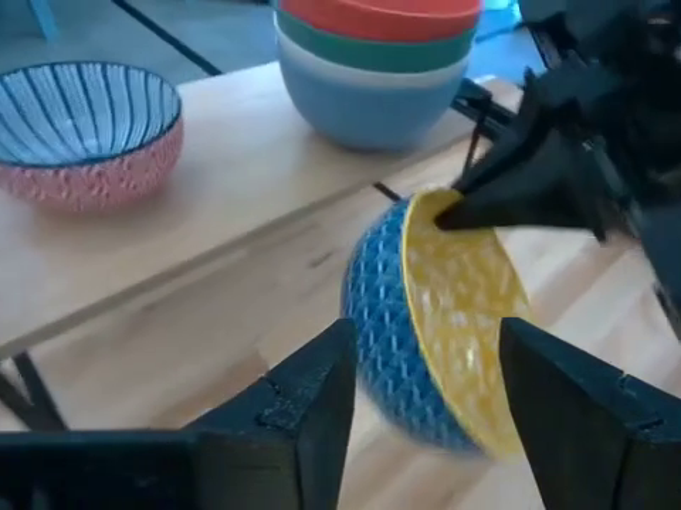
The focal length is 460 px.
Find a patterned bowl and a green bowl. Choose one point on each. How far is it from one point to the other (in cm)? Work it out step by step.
Patterned bowl: pixel (65, 128), depth ≈ 30.7 cm
Green bowl: pixel (388, 57), depth ≈ 29.7 cm
Gap in the image plane ≈ 22.2 cm
Depth gap = 30.7 − 29.7 = 1.0 cm
Straight-line distance = √(gap in the image plane² + depth gap²) = √(22.2² + 1.0²) = 22.2 cm
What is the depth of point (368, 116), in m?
0.335
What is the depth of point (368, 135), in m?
0.354
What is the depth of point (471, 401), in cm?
21.4
